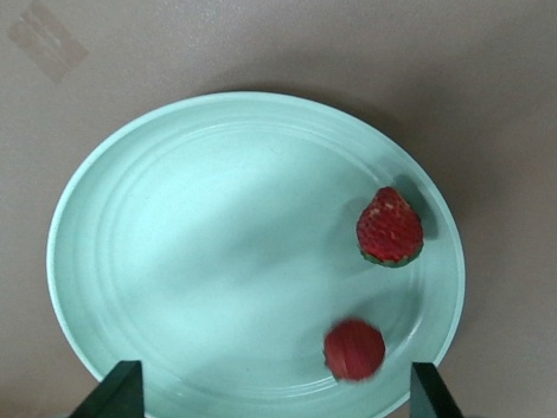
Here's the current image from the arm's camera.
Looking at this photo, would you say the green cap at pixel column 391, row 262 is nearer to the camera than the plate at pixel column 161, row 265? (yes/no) yes
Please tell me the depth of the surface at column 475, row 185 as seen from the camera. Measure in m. 0.218m
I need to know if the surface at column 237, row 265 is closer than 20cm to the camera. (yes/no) no
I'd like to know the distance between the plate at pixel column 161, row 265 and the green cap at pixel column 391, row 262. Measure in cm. 11.7cm
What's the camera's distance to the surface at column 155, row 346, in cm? 25.6cm
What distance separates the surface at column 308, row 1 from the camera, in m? 0.192m
